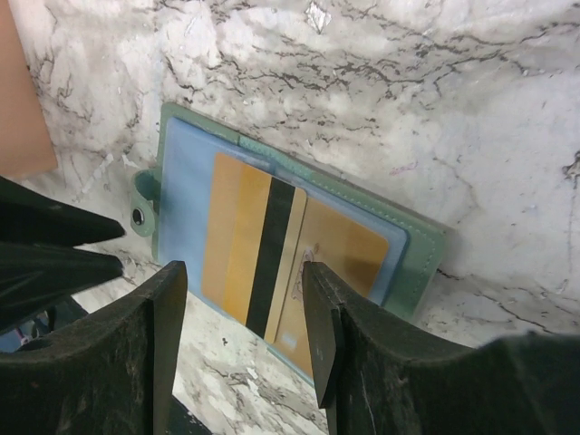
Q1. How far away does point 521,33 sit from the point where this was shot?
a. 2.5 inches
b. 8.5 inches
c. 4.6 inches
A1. c.

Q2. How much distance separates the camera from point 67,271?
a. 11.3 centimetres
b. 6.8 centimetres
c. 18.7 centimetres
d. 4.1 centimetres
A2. c.

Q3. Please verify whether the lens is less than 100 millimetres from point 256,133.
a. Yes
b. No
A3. b.

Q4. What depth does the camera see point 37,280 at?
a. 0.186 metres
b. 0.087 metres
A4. a.

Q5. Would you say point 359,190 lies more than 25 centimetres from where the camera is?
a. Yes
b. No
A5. b.

